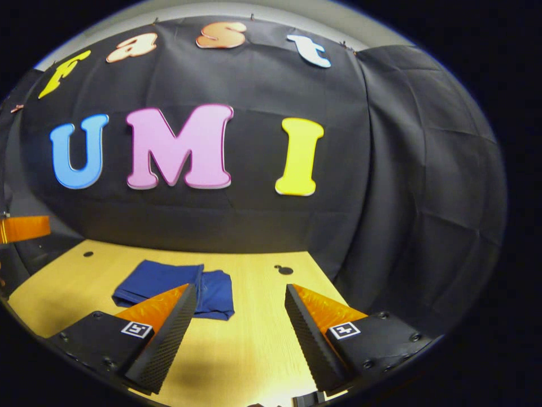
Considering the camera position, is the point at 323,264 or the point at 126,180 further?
the point at 323,264

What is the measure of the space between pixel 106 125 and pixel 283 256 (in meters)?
0.90

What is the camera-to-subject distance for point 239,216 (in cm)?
62.2

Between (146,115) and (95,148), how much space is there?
24.2 cm

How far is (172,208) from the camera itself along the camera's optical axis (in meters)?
0.55

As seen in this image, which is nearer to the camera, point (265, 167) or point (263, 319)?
point (263, 319)

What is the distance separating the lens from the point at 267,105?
0.55 meters

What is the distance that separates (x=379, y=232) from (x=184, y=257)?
2.736 ft

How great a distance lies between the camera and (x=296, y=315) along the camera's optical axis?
10.0 centimetres

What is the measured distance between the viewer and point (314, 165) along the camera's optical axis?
656 millimetres

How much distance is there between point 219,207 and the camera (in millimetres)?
590

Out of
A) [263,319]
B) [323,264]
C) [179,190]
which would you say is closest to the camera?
[263,319]

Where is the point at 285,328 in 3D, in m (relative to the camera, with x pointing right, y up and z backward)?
(0.054, -0.343, -0.347)

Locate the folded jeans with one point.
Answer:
(160, 282)

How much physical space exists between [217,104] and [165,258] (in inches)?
25.95

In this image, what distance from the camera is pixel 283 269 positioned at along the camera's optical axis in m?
0.61

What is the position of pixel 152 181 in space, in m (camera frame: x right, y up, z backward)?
(-0.383, 0.085, -0.498)

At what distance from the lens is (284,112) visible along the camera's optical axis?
571 mm
